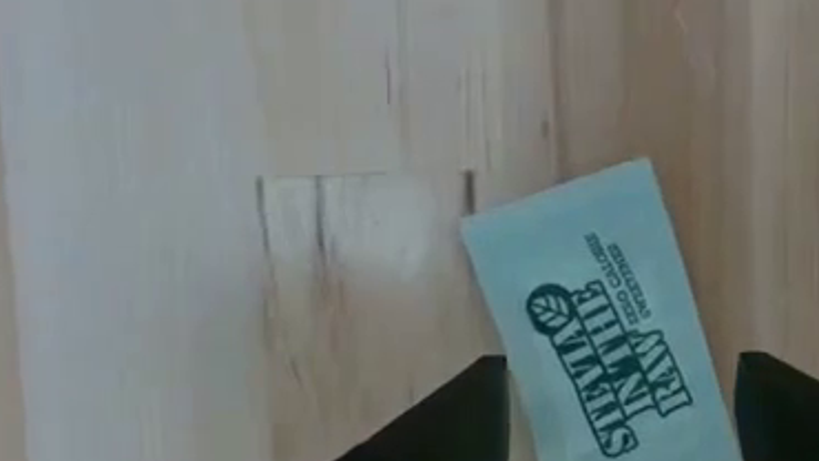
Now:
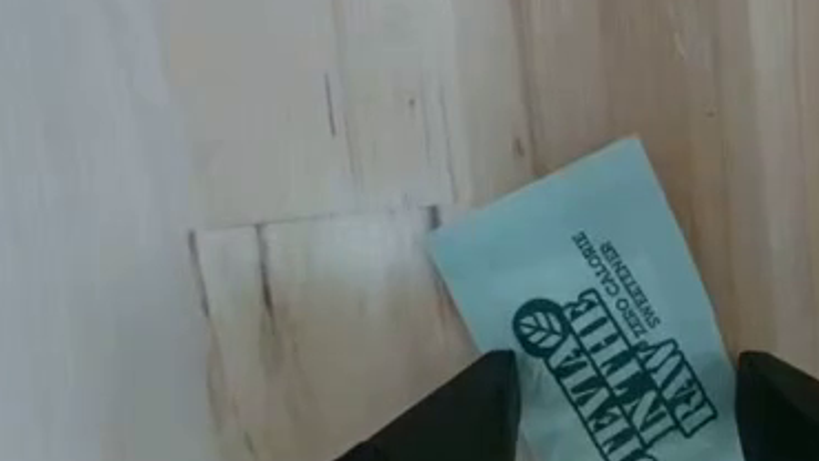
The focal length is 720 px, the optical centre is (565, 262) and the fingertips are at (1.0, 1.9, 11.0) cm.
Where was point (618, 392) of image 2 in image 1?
[610, 370]
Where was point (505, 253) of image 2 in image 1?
[527, 244]
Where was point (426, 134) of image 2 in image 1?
[467, 110]
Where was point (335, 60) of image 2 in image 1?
[395, 40]
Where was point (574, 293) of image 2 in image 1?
[582, 282]
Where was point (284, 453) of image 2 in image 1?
[324, 379]
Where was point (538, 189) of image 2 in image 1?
[560, 193]
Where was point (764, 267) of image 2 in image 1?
[747, 250]
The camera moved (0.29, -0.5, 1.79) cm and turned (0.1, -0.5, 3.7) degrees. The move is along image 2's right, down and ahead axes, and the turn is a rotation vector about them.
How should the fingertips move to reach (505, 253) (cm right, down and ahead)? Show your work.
Same point in image 1: (527, 244)
Lens distortion: small
With the camera's turn undone = (527, 244) rotated by (-0.1, 0.5, -3.7) degrees = (532, 248)
Parallax in x = 532 - 505 = 27 px
Pixels from centre = 532 - 565 = -33 px
Depth = (focal length * move right - pixels from centre * move ahead) / parallax = (720 * 0.29 - (-33) * 1.79) / 27 = (208.8 - (-59.07)) / 27 = 267.87 / 27 = 9.9 cm
Right of the camera = (x - centre x) * depth / focal length = (505 - 565) * 9.9 / 720 = -0.8 cm
Down from the camera = (y - centre y) * depth / focal length = (253 - 262) * 9.9 / 720 = -0.1 cm
From the fingertips = (right, down, depth) - fingertips = (-0.8, -0.1, 9.9) - (1.0, 1.9, 11.0) = (-1.8, -2.0, -1.1) cm
Between the fingers? no
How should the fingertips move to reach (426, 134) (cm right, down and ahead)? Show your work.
Same point in image 1: (467, 110)
Lens distortion: small
With the camera's turn undone = (467, 110) rotated by (-0.1, 0.5, -3.7) degrees = (464, 118)
Parallax in x = 464 - 426 = 38 px
Pixels from centre = 464 - 565 = -101 px
Depth = (focal length * move right - pixels from centre * move ahead) / parallax = (720 * 0.29 - (-101) * 1.79) / 38 = (208.8 - (-180.79)) / 38 = 389.59 / 38 = 10.3 cm
Right of the camera = (x - centre x) * depth / focal length = (426 - 565) * 10.3 / 720 = -2.0 cm
Down from the camera = (y - centre y) * depth / focal length = (134 - 262) * 10.3 / 720 = -1.8 cm
From the fingertips = (right, down, depth) - fingertips = (-2.0, -1.8, 10.3) - (1.0, 1.9, 11.0) = (-3.0, -3.7, -0.7) cm
Between the fingers? no
